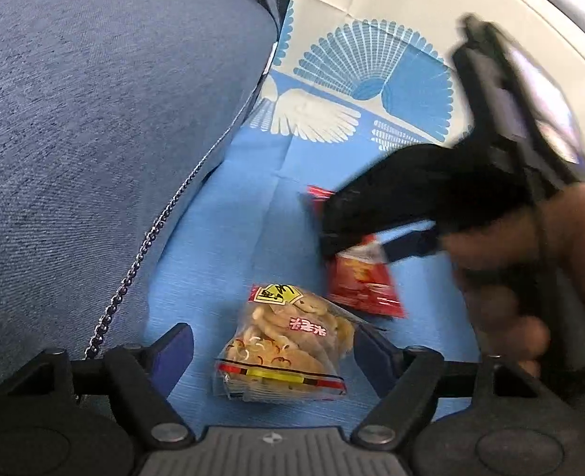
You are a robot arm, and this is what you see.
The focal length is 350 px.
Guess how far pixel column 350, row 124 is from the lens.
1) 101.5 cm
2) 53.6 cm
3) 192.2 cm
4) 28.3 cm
2
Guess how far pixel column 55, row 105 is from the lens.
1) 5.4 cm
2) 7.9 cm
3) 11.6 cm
2
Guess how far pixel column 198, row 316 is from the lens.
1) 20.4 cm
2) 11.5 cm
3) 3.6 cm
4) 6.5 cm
1
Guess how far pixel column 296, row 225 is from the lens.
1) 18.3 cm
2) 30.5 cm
2
